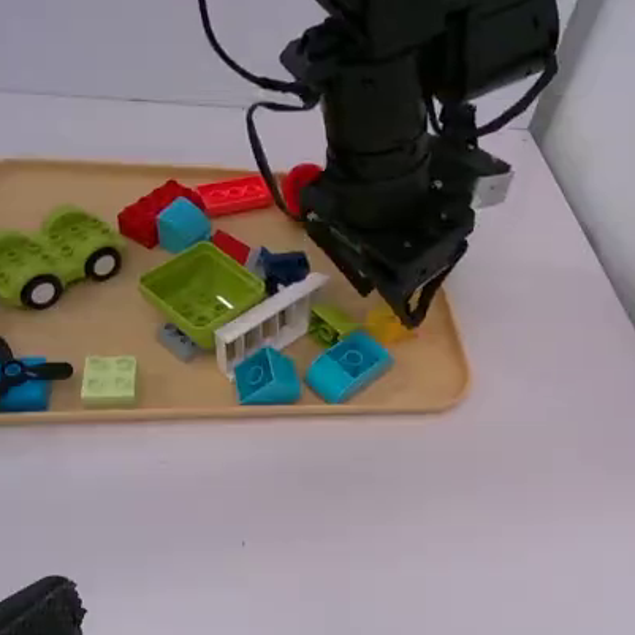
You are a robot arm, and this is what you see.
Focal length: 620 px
The green block @ <110, 377> measures 32 mm across.
The actual distance between the green block @ <110, 377> and the wooden tray @ <102, 319> is close to 72 mm.
The wooden tray sits 448 mm from the camera.
The green block @ <110, 377> lies at roughly 397 mm from the camera.
